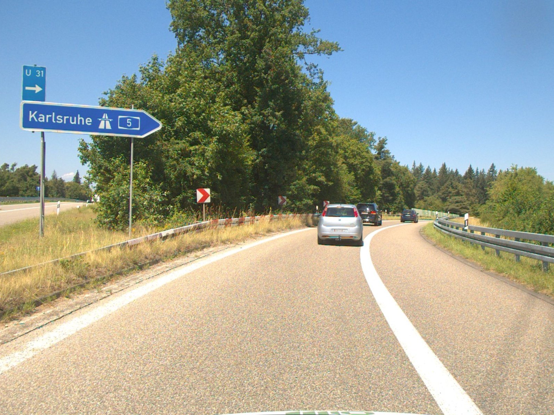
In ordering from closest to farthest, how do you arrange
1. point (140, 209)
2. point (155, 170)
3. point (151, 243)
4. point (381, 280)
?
1. point (381, 280)
2. point (151, 243)
3. point (140, 209)
4. point (155, 170)

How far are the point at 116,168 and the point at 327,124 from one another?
43.8m

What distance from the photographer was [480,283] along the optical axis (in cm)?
1089

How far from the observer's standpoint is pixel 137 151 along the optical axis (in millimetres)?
21856

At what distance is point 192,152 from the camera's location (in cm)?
2533

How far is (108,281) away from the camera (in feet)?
31.5

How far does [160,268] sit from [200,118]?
16.1 meters

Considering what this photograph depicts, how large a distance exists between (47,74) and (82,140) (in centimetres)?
467

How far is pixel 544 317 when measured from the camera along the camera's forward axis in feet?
25.0

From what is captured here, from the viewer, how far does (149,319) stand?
690 cm

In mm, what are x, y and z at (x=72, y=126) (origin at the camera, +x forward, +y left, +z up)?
(16962, 6101, 2311)

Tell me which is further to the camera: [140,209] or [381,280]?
[140,209]

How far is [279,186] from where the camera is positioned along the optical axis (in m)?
37.6

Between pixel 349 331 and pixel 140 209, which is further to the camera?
pixel 140 209

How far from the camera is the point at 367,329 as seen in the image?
6.61m

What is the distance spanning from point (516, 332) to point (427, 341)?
126 centimetres

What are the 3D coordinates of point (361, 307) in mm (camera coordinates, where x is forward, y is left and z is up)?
(8011, -1218, -1369)

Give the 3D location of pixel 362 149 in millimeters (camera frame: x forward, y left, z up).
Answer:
(78872, -12088, 7859)

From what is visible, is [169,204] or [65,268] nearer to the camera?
[65,268]

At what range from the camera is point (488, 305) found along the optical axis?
8458 millimetres

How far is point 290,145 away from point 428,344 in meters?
31.4

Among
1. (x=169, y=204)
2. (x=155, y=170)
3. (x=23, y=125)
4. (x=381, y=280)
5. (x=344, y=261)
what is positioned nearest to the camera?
(x=381, y=280)

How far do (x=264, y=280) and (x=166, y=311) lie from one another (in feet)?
10.3
